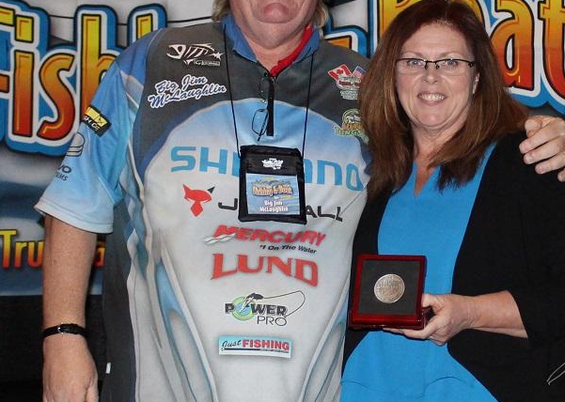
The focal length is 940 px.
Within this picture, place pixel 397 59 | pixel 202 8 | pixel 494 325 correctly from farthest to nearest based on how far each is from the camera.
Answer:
pixel 202 8
pixel 397 59
pixel 494 325

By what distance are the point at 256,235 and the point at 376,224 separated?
10.0 inches

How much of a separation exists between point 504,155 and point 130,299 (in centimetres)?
82

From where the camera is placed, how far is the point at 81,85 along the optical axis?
11.7ft

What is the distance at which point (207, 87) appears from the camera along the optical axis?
2.04 metres

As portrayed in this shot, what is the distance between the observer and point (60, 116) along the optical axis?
11.8 ft

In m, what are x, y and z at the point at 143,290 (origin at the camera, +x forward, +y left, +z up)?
(1.96, 0.29, -0.18)

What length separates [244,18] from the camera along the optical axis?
2.14m

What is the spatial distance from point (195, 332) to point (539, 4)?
198 centimetres

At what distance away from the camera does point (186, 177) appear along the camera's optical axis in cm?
195

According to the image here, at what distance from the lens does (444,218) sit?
1.75 meters

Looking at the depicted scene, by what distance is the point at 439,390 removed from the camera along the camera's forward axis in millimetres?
1676

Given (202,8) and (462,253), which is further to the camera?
(202,8)

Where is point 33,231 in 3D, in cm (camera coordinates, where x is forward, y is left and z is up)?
(357, 93, -11)

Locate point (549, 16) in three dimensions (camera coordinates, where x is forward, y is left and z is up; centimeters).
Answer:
(325, -95, 65)

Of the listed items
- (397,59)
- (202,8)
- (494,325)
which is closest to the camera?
(494,325)

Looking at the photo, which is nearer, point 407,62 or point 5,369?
point 407,62

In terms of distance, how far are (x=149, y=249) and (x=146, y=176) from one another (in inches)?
6.0

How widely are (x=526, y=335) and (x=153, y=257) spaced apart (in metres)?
0.77

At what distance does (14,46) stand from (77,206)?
1.84m

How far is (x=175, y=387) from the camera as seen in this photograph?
1918 millimetres

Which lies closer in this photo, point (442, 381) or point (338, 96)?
point (442, 381)

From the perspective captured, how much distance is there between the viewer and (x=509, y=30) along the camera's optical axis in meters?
3.28
